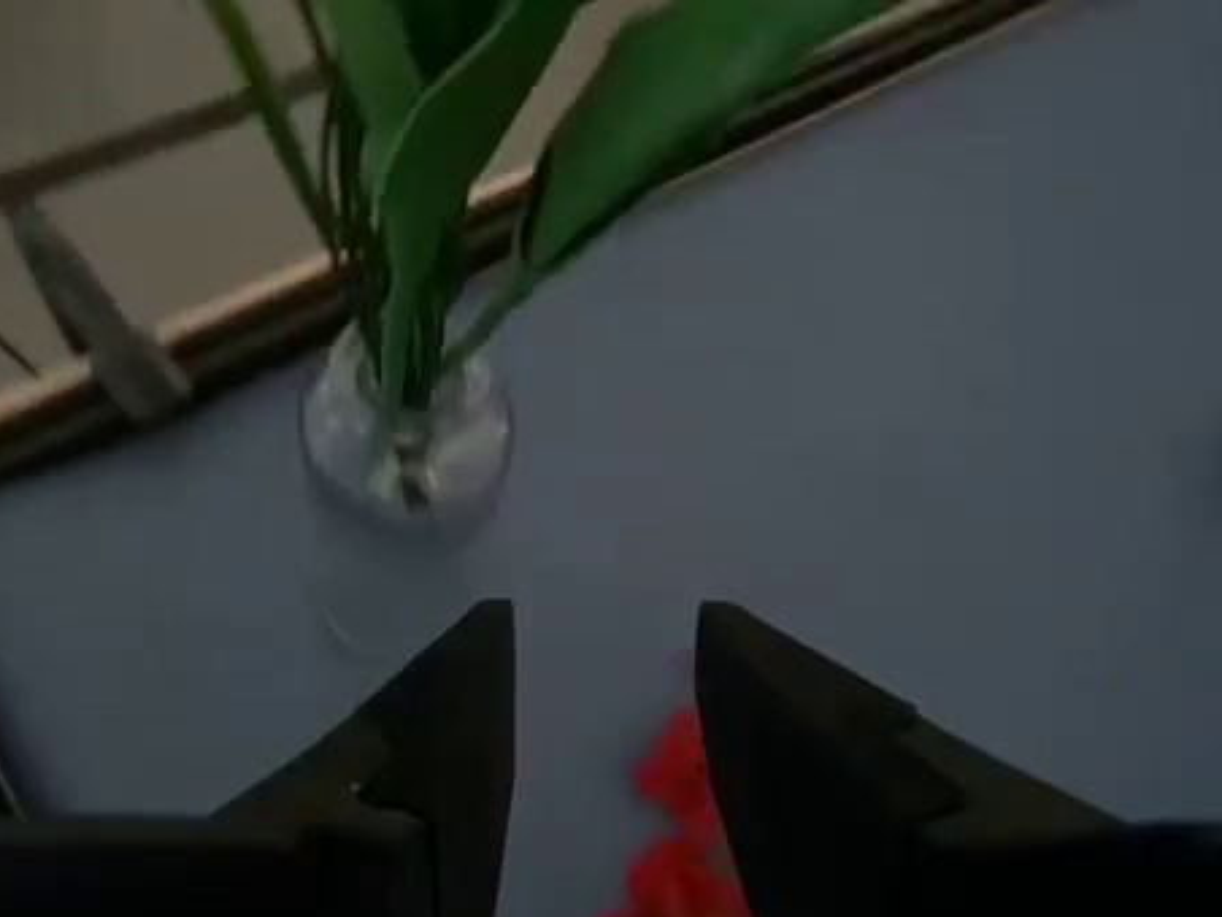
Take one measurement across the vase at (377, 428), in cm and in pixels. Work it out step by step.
True span: about 5.3 cm
Edge pixels: (301, 411), (509, 457)
Span in pixels = sqrt((509 - 301)^2 + (457 - 411)^2) = 213 px
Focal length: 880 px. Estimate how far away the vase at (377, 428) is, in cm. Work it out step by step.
Distance from the camera = focal length * true span / span in pixels = 880 * 5.3 / 213 = 21.9 cm
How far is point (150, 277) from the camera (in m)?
1.169
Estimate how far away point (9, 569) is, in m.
0.293
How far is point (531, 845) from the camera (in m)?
0.280
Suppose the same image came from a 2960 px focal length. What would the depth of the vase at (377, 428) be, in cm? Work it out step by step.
Distance from the camera = focal length * true span / span in pixels = 2960 * 5.3 / 213 = 73.7 cm
